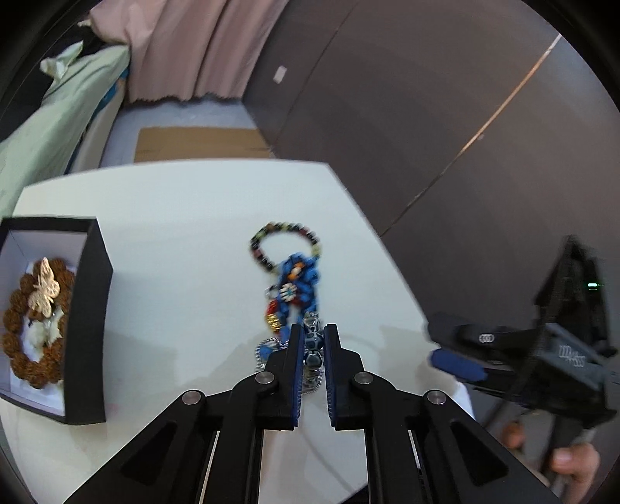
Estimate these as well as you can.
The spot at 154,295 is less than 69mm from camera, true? No
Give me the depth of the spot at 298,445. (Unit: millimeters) Maybe 133mm.
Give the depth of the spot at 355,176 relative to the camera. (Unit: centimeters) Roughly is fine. Depth: 72cm.
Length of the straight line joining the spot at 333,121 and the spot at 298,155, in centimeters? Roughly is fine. Approximately 23cm.
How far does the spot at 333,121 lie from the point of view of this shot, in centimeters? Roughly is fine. The depth is 74cm.
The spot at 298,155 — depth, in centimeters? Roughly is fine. 93cm from the camera.
